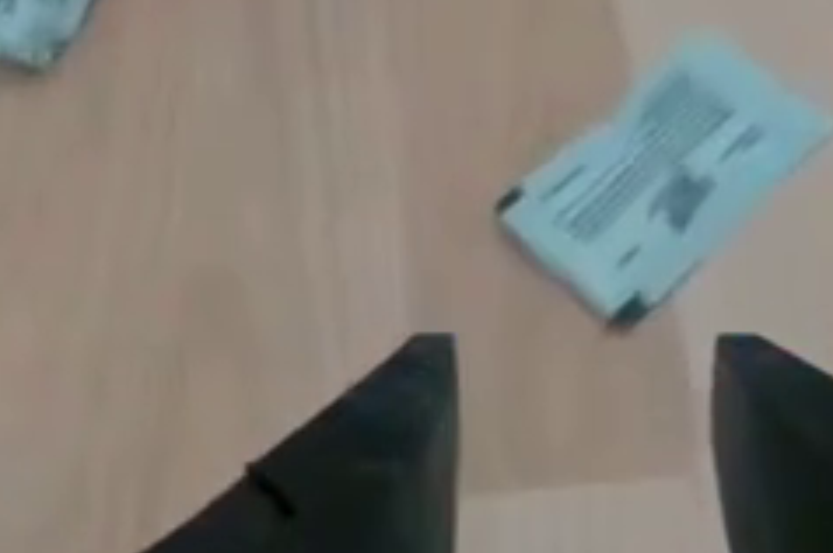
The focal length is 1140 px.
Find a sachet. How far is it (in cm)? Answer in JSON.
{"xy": [666, 180], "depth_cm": 21.5}
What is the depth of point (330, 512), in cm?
6.9
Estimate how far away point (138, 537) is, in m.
0.185
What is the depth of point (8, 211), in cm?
22.2
